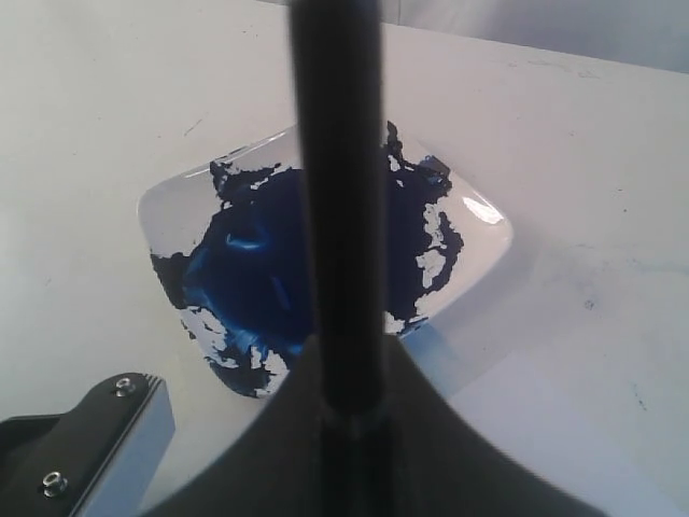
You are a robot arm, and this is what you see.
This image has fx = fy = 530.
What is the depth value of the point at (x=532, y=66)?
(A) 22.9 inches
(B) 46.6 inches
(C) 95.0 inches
A
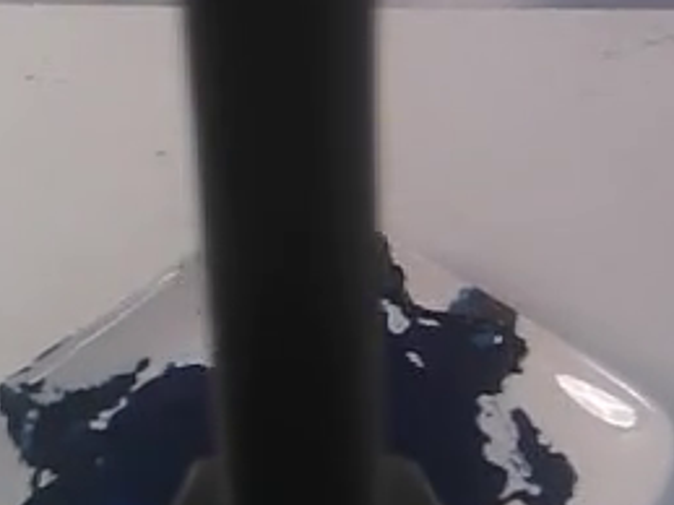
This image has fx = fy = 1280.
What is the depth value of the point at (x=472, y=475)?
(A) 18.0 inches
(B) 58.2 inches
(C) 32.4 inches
A
